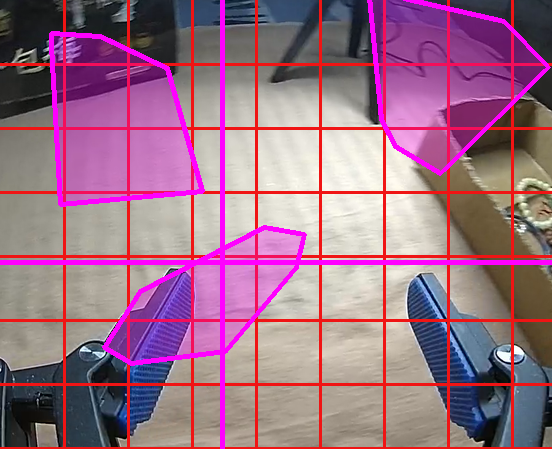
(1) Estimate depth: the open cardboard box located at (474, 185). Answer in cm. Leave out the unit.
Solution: 24.7
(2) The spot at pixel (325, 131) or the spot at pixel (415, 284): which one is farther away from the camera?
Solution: spot at pixel (325, 131)
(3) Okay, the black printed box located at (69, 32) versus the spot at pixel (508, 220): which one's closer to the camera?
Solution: spot at pixel (508, 220)
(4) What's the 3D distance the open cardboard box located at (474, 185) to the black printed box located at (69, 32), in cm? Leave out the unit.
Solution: 38.8
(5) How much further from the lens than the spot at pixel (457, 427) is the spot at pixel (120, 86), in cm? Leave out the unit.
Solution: 16.4
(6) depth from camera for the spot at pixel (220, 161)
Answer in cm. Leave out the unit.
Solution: 31.4
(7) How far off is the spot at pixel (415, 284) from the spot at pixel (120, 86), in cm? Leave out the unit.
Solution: 36.7
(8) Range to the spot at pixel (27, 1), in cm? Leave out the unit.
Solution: 25.7
